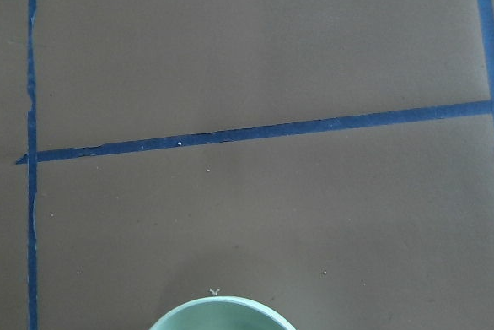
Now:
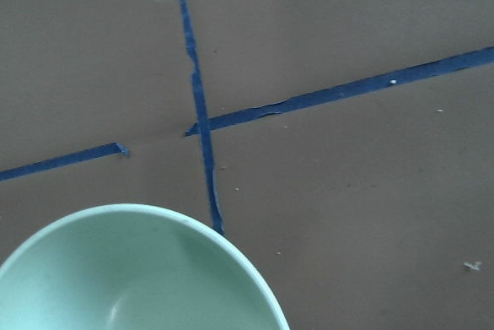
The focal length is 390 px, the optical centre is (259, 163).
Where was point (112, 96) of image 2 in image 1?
out of view
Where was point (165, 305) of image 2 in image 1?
out of view
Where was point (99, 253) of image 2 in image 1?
out of view
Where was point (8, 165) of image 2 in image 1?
out of view
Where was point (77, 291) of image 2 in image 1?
out of view
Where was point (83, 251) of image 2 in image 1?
out of view
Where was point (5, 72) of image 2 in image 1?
out of view
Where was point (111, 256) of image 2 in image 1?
out of view
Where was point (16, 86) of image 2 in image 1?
out of view
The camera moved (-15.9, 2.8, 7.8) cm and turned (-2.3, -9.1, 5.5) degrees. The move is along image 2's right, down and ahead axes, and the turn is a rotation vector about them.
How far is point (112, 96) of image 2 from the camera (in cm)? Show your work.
Match in image 1: out of view, so can't triangulate
Estimated depth: about 37.6 cm
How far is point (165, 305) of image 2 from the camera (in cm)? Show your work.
Match in image 1: out of view, so can't triangulate
Estimated depth: about 19.7 cm
